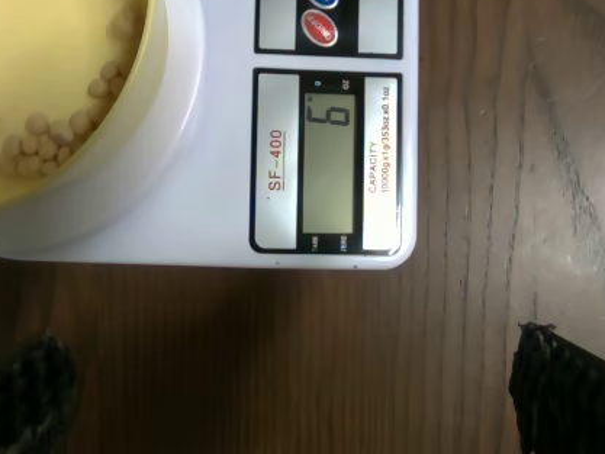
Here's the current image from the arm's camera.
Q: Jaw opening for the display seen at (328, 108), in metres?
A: 0.018
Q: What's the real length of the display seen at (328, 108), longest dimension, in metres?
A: 0.051
